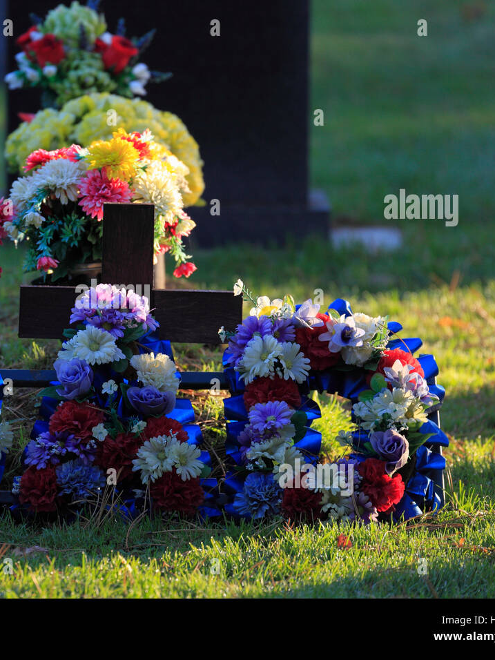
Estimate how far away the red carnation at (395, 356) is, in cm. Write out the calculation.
Opposite edges: (377, 365), (422, 369)
Physical span ≈ 17.2 cm
Apparent span = √((422 - 377)² + (369 - 365)²) = 45 px
Focal length ≈ 970 px
Distance from the camera = focal length · physical span / apparent span = 970 · 17.2 / 45 = 370.8 cm
